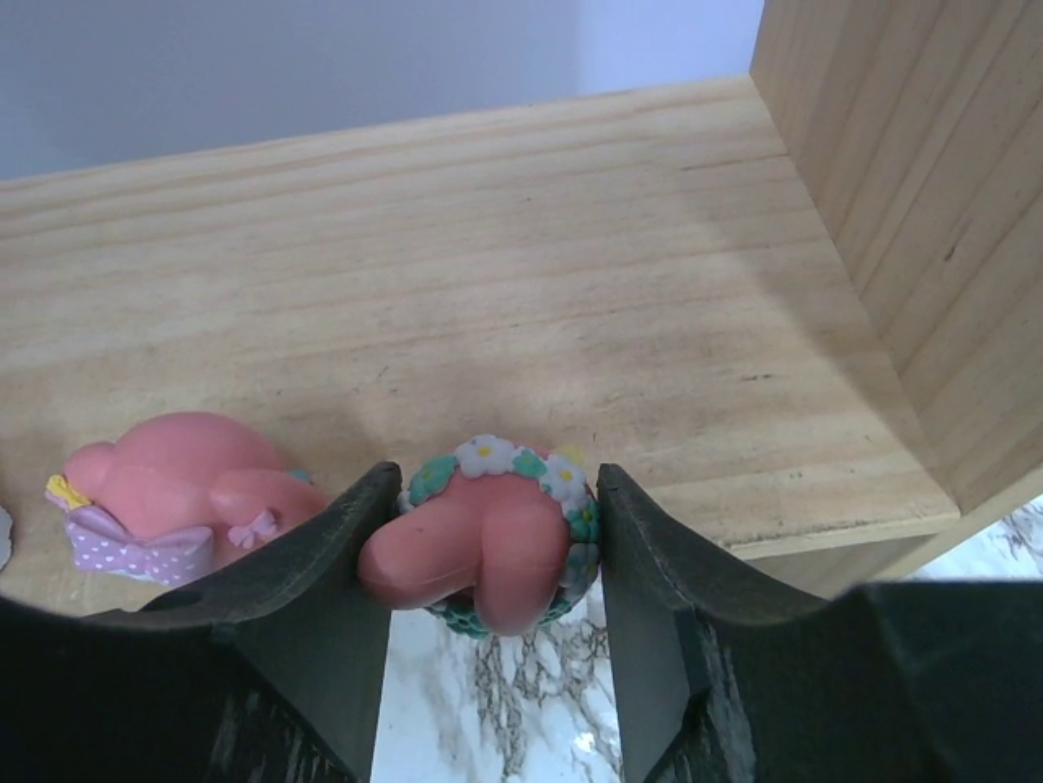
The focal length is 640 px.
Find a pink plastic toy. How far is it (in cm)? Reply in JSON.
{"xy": [491, 547], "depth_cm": 10.9}
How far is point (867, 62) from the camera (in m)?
0.18
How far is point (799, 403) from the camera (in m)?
0.19
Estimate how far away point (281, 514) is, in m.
0.14
